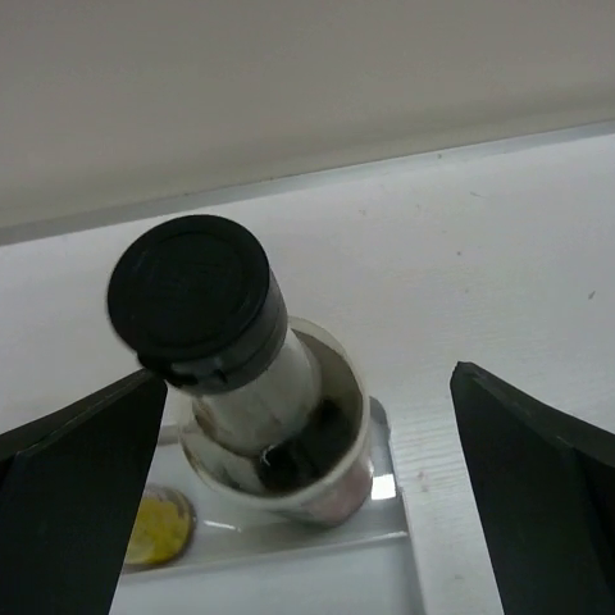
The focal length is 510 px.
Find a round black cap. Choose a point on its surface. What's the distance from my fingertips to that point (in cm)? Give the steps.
Where the fingertips would meet: at (306, 377), depth ~ 14.9 cm
Round black cap: at (195, 297), depth ~ 9.9 cm
Forward = object depth - fingertip depth = 9.9 - 14.9 = -5.0 cm
Right of the fingertips ~ -2.0 cm
Down from the fingertips ~ -2.2 cm
Total distance = sqrt(forward**2 + right**2 + down**2) = sqrt((-5.0)**2 + (-2.0)**2 + (-2.2)**2) = 5.8 cm
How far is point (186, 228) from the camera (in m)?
0.106
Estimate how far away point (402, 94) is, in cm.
38.4
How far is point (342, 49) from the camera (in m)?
0.341
